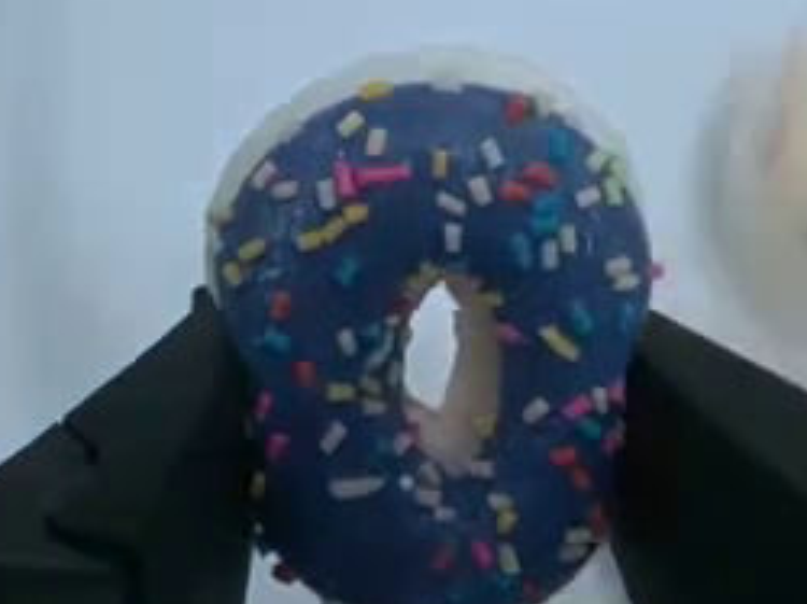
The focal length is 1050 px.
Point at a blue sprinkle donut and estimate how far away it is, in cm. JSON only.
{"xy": [434, 176], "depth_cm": 8.5}
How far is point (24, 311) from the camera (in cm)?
15.7
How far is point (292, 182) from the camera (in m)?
0.087
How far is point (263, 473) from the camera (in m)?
0.089
